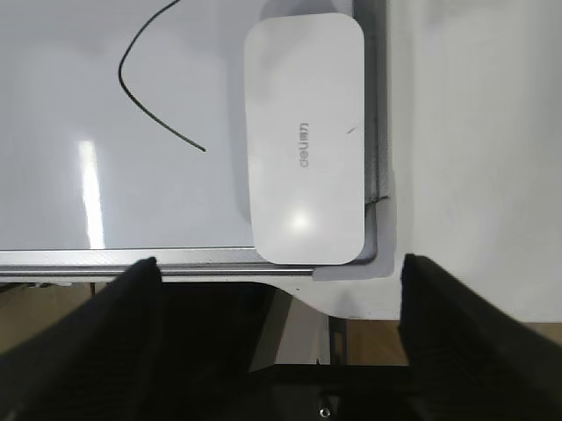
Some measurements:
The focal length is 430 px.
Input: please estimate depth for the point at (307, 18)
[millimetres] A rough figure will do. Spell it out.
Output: Two hundred sixteen millimetres.
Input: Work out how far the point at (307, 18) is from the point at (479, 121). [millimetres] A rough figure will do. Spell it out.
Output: One hundred eleven millimetres.
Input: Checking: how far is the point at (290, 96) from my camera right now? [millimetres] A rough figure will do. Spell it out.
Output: Two hundred seventeen millimetres.
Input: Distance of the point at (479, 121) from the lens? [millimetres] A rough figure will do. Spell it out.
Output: Two hundred forty-three millimetres.
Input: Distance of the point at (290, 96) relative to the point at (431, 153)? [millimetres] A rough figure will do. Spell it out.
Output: Ninety-two millimetres.
